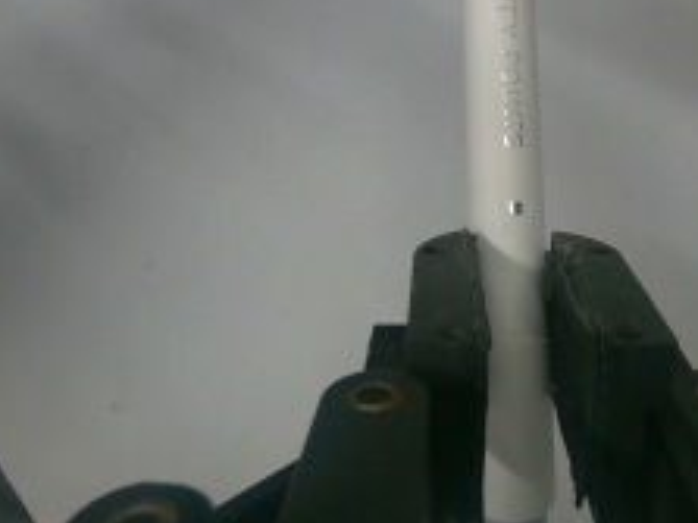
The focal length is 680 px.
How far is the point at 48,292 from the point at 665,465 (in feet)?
0.69

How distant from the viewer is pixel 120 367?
0.678ft

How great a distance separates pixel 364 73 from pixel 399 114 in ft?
0.07

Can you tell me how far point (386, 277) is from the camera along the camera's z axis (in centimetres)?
17.5

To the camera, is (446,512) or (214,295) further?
(214,295)

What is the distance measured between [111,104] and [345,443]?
0.22m

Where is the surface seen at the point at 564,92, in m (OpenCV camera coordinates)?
(0.055, -0.043, 0.167)

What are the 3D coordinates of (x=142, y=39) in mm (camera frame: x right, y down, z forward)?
(-73, -80, 255)

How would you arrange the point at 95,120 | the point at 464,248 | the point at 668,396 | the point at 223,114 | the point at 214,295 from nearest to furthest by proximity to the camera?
the point at 668,396 → the point at 464,248 → the point at 214,295 → the point at 223,114 → the point at 95,120

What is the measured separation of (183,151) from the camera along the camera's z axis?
0.23 metres

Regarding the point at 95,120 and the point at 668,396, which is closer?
the point at 668,396

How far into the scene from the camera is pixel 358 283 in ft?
0.58

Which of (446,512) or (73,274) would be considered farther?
(73,274)

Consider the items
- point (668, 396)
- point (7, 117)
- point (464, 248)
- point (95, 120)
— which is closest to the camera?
point (668, 396)

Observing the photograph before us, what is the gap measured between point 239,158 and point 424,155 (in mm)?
61

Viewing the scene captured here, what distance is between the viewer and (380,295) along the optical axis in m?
0.17

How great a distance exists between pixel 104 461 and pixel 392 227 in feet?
0.34

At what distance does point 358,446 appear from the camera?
6.1cm

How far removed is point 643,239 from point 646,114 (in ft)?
0.11

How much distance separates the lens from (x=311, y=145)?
7.93 inches

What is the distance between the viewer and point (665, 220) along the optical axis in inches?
5.69

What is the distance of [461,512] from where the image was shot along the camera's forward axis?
7.3 centimetres

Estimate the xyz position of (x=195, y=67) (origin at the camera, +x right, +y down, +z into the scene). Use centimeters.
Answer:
(-5.0, -6.5, 23.7)
